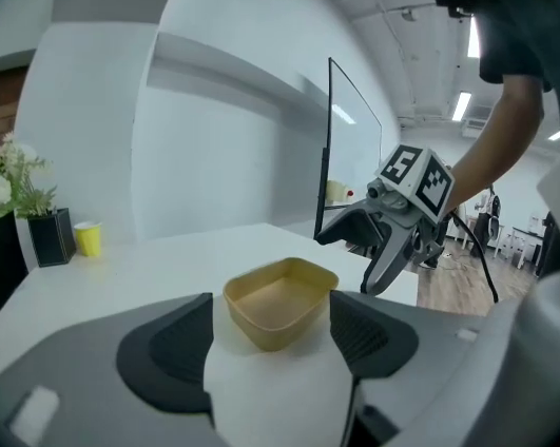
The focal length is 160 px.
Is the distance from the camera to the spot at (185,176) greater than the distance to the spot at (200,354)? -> Yes.
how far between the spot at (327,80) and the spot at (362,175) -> 31.2 inches.
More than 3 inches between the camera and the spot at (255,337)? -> Yes.
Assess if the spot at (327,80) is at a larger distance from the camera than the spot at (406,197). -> Yes.
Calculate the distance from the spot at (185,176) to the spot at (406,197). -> 28.5 inches.
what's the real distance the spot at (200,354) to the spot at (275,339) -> 4.3 inches.
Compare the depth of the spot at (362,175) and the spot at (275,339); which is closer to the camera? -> The spot at (275,339).
